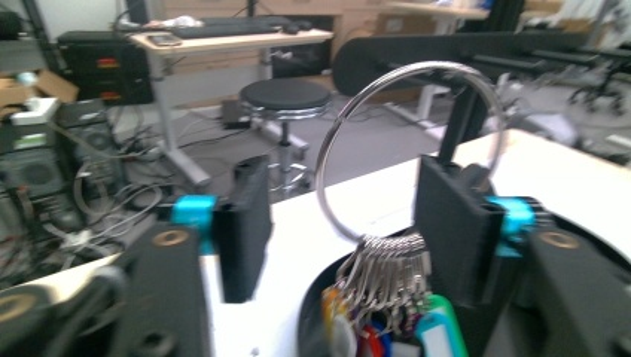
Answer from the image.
<question>What's the z-distance of pixel (356, 121) from the camera?
(A) 225.4 cm
(B) 109.5 cm
(C) 463.9 cm</question>
<answer>(A)</answer>
<question>What is the distance between the camera and pixel (377, 39)?
(A) 14.1 cm
(B) 24.2 cm</question>
<answer>(A)</answer>
<question>Depth reading at pixel (302, 313)?
(A) 15.3 cm
(B) 21.5 cm</question>
<answer>(B)</answer>
<question>What is the distance between the camera and pixel (219, 329)?
(A) 12.2 cm
(B) 23.2 cm
(C) 6.4 cm</question>
<answer>(B)</answer>
<question>In this photo, does pixel (63, 197) lie less than 200 cm from the point the shot was taken from?
(A) No
(B) Yes</question>
<answer>(B)</answer>
<question>Depth order question: does pixel (277, 180) come after pixel (576, 73) going away from the camera?
(A) Yes
(B) No</question>
<answer>(B)</answer>
